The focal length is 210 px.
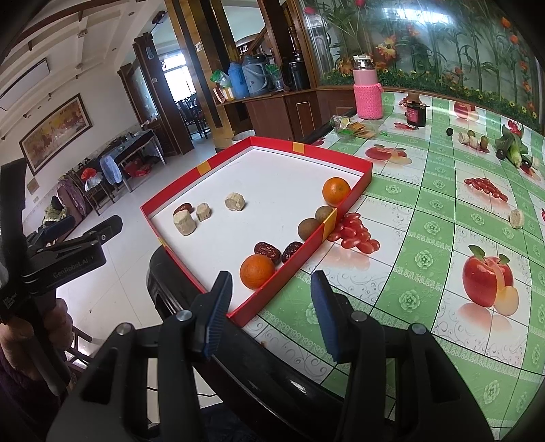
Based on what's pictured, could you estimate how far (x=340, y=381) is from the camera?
0.112 metres

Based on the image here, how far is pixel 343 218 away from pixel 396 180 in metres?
0.121

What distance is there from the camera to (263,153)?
390 millimetres

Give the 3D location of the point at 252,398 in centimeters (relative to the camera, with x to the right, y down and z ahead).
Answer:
(-1.3, 13.3, 11.7)

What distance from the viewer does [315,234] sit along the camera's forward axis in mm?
192

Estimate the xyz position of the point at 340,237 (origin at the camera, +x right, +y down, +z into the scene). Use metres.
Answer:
(0.074, 0.014, 0.215)

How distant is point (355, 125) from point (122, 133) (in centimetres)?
499.9

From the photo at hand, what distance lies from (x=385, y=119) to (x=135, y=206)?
9.063 feet

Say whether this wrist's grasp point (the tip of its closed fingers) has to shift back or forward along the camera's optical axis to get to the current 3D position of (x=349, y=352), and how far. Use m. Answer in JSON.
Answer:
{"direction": "back", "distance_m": 0.068}

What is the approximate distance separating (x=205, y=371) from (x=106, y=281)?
6.135 feet

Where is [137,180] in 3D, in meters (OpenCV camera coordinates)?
(-2.398, -0.792, 3.174)

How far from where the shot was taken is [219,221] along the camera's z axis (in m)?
0.269

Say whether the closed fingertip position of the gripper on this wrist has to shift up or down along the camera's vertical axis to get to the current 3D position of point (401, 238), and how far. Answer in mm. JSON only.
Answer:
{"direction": "up", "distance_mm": 22}

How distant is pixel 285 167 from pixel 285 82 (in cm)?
136.4

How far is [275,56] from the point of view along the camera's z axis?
121.2 centimetres

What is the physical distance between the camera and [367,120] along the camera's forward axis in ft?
1.551

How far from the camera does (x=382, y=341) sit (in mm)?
58

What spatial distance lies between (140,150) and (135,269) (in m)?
3.023

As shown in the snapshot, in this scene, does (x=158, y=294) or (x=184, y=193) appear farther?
(x=184, y=193)

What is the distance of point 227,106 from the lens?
72.26 inches

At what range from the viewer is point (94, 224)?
2.384m

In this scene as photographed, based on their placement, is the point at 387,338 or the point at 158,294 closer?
the point at 387,338

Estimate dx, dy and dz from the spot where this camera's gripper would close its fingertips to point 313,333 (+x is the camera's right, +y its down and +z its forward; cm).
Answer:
(3.3, 5.1, 2.0)

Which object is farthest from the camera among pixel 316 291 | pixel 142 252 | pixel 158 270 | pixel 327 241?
pixel 142 252

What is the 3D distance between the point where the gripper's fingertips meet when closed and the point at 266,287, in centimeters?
4.0

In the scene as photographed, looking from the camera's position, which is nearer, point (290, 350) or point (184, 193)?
point (290, 350)

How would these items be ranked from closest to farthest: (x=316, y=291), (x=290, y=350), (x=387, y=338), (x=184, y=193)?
1. (x=387, y=338)
2. (x=316, y=291)
3. (x=290, y=350)
4. (x=184, y=193)
